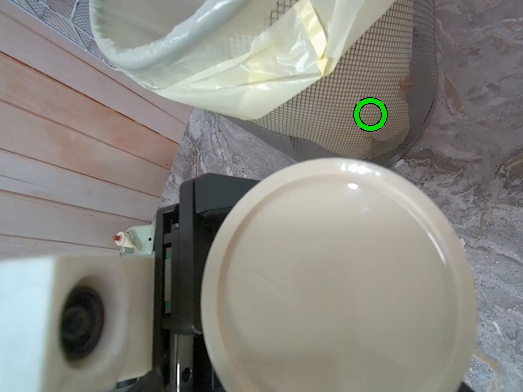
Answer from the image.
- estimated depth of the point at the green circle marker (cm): 28
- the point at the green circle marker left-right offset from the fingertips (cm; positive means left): -7
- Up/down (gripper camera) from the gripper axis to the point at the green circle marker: up
